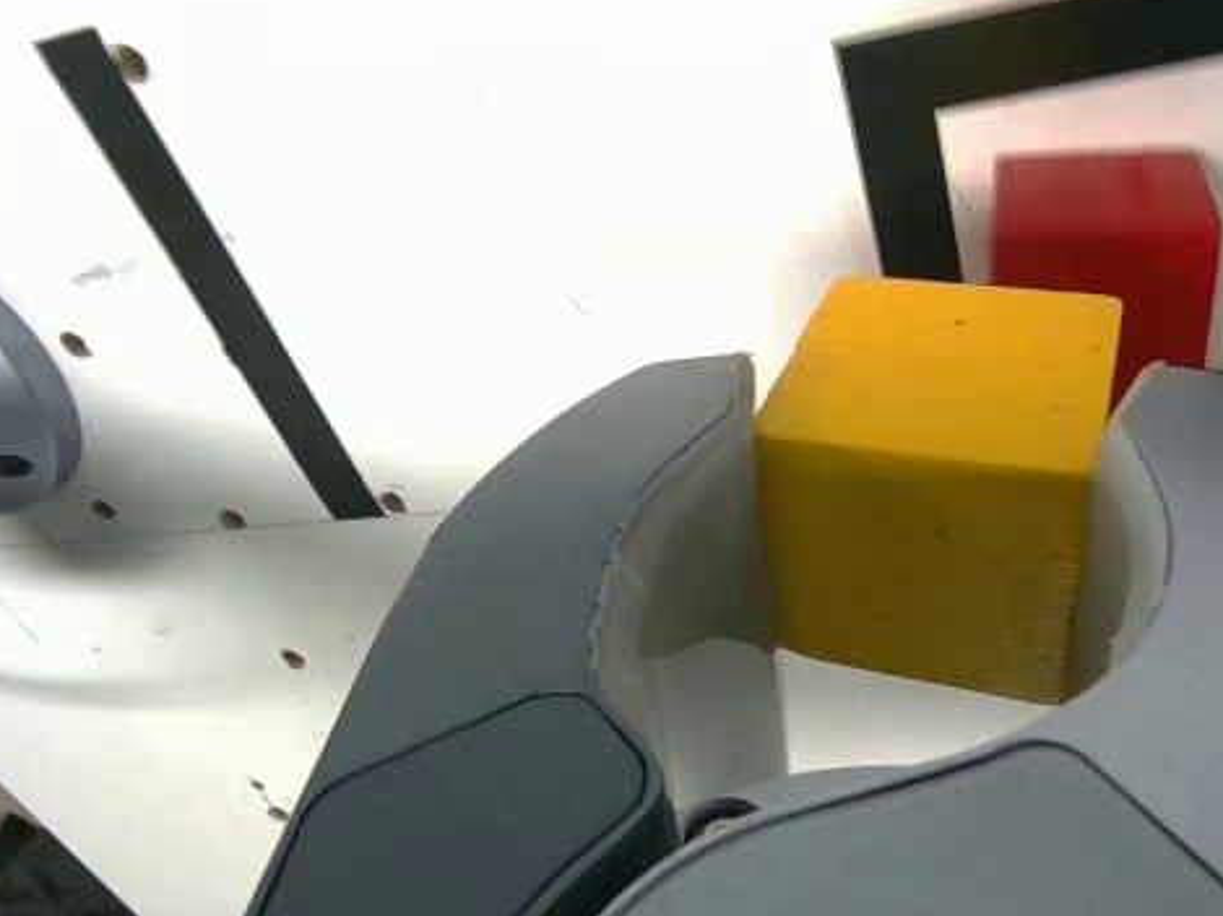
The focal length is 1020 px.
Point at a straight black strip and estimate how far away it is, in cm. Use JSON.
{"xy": [209, 277], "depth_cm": 27.6}
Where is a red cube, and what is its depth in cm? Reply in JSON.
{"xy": [1115, 256], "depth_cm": 18.0}
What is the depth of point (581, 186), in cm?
23.7
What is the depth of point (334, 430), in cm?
30.1
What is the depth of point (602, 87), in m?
0.22
